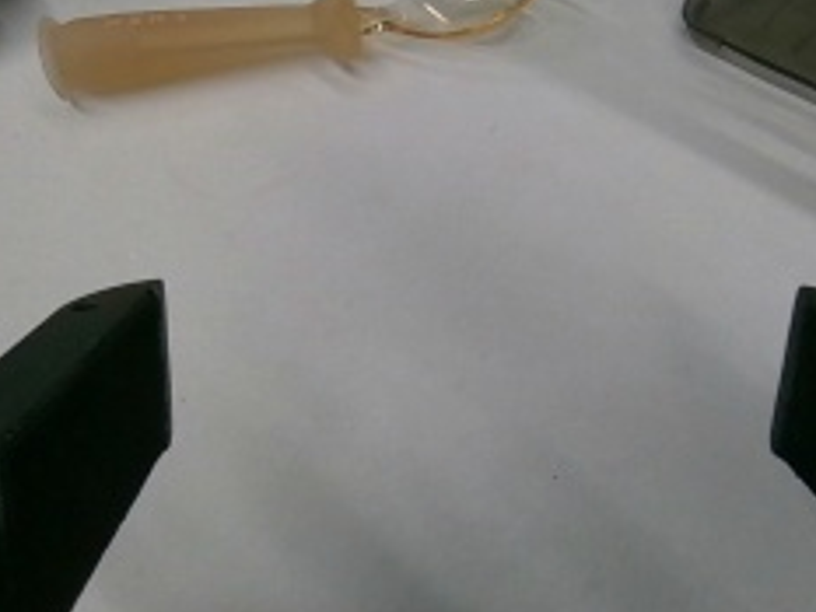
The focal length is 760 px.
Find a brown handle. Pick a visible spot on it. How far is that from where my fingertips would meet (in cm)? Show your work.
Where the fingertips would meet: pixel (455, 306), depth ≈ 11.2 cm
Brown handle: pixel (110, 54), depth ≈ 18.9 cm
Forward = object depth - fingertip depth = 18.9 - 11.2 = 7.7 cm
Right of the fingertips ≈ -8.0 cm
Down from the fingertips ≈ -5.8 cm
Total distance = √(forward² + right² + down²) = √(7.7² + (-8.0)² + (-5.8)²) = 12.5 cm
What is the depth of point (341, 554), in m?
0.126
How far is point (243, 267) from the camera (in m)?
0.162
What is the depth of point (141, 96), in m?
0.197
